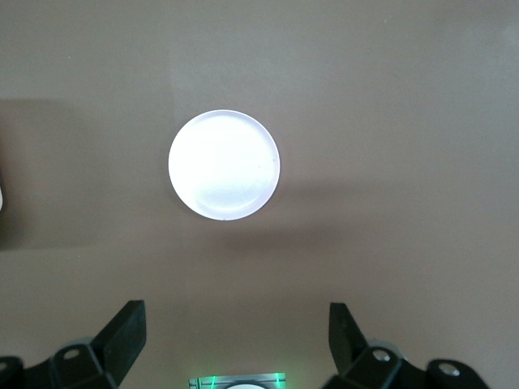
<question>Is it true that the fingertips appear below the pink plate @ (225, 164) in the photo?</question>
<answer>yes</answer>
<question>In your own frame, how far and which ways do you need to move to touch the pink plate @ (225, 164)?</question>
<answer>5cm left / 7cm up / 38cm forward</answer>
